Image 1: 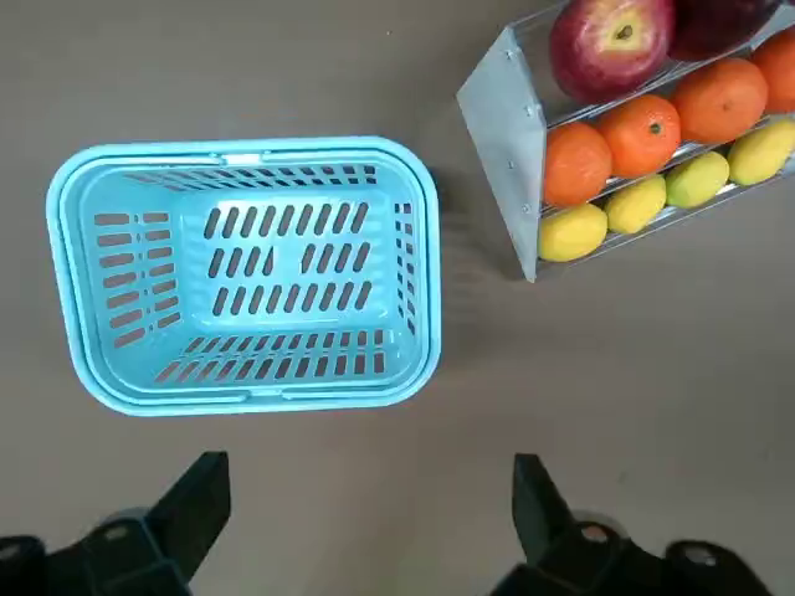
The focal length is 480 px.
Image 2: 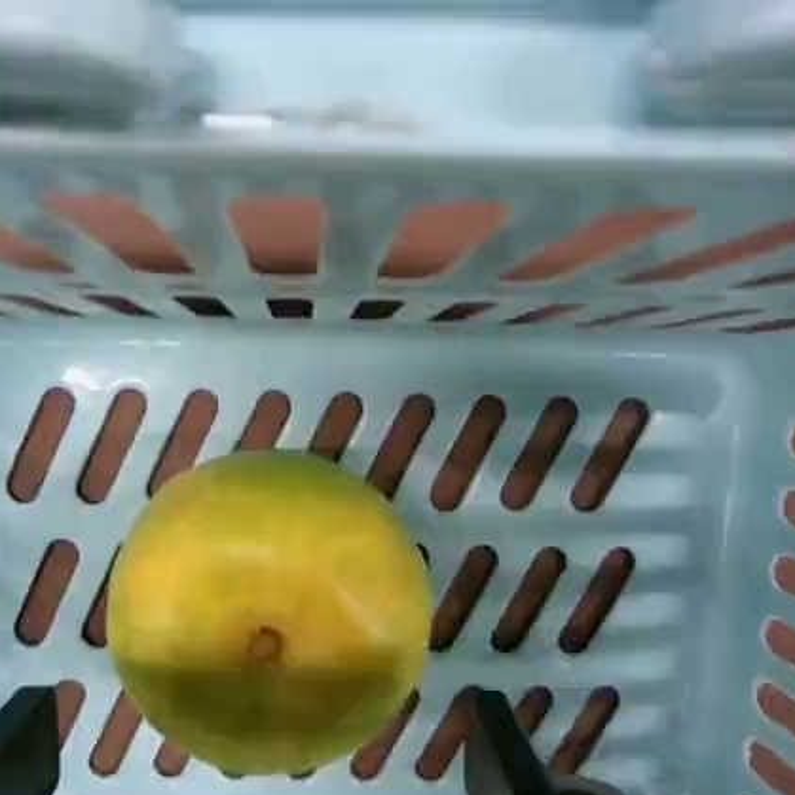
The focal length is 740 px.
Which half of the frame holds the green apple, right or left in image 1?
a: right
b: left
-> a
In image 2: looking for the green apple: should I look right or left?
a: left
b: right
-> a
